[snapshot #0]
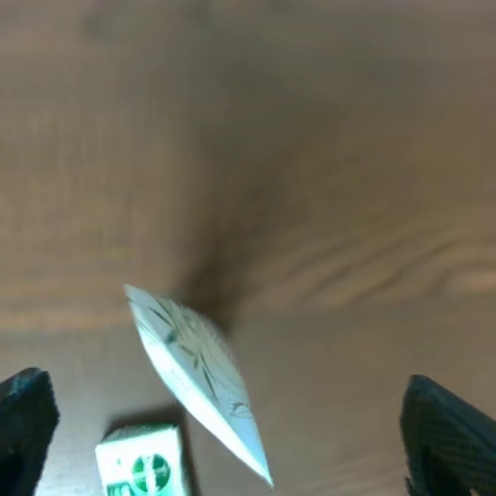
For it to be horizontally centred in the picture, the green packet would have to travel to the right.
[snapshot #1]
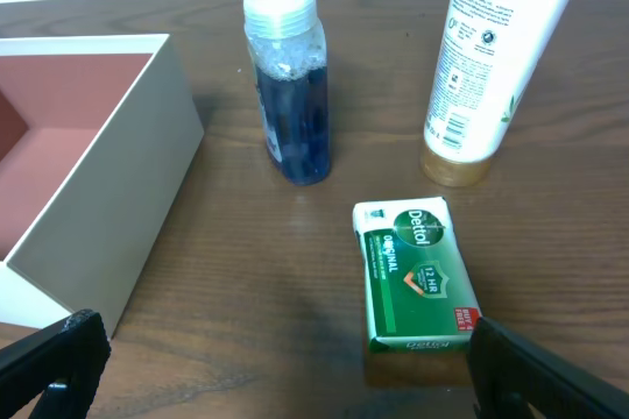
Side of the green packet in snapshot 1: right.
